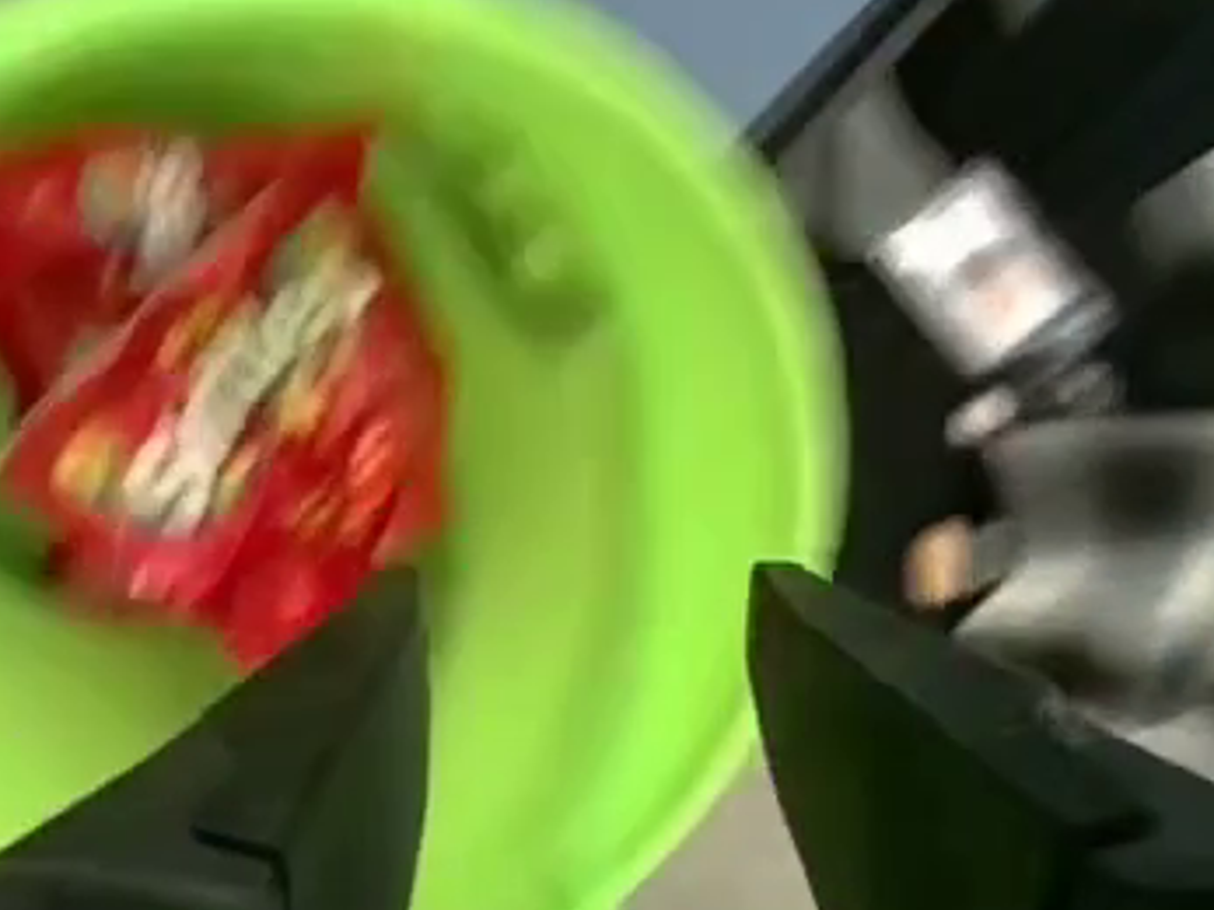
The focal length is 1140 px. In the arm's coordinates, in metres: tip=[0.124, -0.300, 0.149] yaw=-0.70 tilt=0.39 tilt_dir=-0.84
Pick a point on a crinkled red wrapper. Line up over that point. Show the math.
Crinkled red wrapper: pixel (169, 376)
Spot straight below the gripper: (343, 357)
Offset right in the image ≈ -0.026 m
Offset up in the image ≈ 0.000 m
Image right, in the arm's axes = (cos(yaw), sin(yaw)) = (cos(-0.70), sin(-0.70)) = (0.765, -0.644)
Image up, in the arm's axes = (-sin(yaw), cos(yaw)) = (0.644, 0.765)
Move = offset right × image right + offset up × image up = -0.026 × (0.765, -0.644) + 0.000 × (0.644, 0.765) = (-0.020, 0.017) m
Target = tip + move = (0.124, -0.300) + (-0.020, 0.017) = (0.104, -0.283) m
Length of the move = √((-0.020)² + 0.017²) = 0.026 m
Already lined up (within 0.02 m)? 0.026 ≥ 0.02, so no
